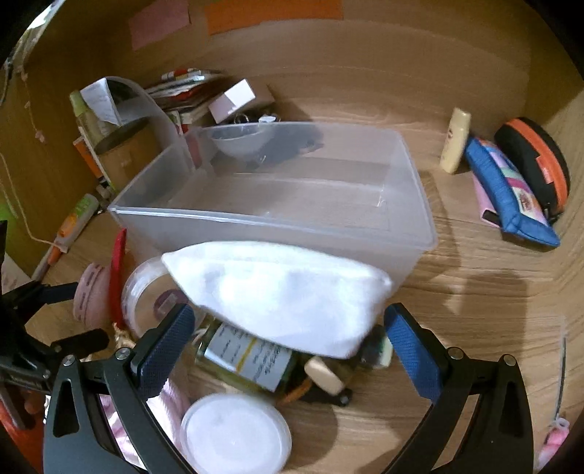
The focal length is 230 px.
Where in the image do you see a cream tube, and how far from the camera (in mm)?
(454, 140), 226 mm

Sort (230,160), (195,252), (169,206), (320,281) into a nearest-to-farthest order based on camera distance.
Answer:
(320,281)
(195,252)
(169,206)
(230,160)

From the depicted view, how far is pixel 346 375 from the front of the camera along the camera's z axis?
0.347 feet

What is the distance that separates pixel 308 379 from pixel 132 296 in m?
0.12

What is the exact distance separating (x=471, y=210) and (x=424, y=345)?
24.5 cm

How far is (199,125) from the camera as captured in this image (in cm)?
26.9

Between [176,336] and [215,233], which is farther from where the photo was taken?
[215,233]

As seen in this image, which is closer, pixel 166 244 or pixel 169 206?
pixel 166 244

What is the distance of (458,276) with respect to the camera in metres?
0.16

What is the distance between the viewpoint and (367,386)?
0.12 meters

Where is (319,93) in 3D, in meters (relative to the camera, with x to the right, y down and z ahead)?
(0.046, -0.224, 0.281)

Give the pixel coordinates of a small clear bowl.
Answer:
(237, 140)

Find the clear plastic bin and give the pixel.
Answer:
[277, 222]

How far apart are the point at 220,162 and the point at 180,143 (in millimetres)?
71

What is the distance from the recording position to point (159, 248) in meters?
0.20

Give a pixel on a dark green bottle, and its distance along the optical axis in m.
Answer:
[247, 358], 0.104 m

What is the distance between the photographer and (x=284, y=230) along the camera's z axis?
4.95 inches

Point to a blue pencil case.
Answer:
(511, 189)

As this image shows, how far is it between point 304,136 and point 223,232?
0.15m

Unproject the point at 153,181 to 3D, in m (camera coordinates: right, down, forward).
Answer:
(-0.144, -0.066, 0.205)

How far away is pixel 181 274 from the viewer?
10.7 centimetres

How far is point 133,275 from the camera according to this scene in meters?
0.12

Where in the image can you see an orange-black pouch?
[536,160]
